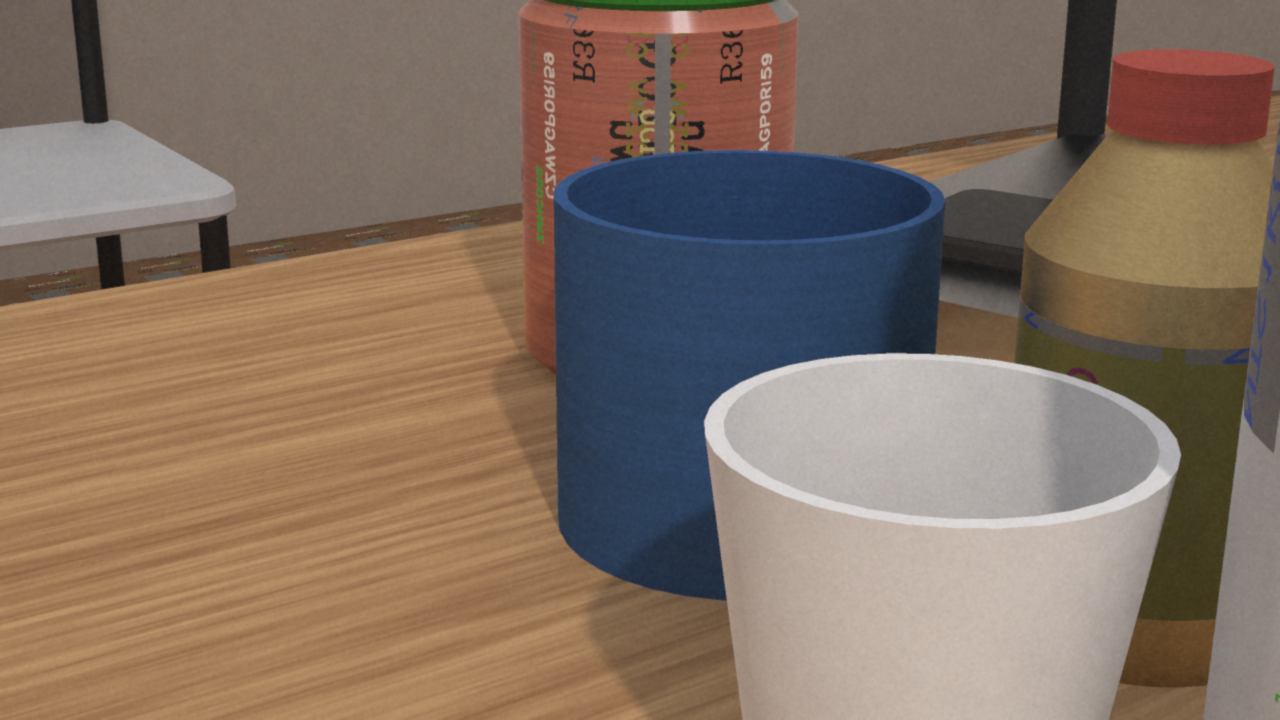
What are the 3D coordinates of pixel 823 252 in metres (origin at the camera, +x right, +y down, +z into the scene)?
(0.038, -0.022, 0.359)

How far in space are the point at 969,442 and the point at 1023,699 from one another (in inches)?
2.42

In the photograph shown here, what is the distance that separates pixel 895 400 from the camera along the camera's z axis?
0.301m

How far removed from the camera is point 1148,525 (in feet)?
0.815

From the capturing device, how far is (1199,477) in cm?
33.3

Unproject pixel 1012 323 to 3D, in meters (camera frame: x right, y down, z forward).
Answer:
(0.112, -0.011, 0.520)

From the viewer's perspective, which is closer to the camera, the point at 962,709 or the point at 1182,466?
the point at 962,709

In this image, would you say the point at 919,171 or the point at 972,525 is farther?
the point at 919,171

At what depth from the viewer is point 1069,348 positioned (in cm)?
33.7

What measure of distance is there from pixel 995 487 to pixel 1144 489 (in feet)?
0.176

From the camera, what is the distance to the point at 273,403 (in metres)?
0.499

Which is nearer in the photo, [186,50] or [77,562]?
[77,562]

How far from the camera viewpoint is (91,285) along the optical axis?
2968 millimetres

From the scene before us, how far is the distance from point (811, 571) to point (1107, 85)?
567 millimetres

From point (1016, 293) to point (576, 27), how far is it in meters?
0.167

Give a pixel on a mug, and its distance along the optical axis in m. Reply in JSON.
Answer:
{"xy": [713, 325], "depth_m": 0.363}

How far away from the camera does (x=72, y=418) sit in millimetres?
487

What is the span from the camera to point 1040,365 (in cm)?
34.5
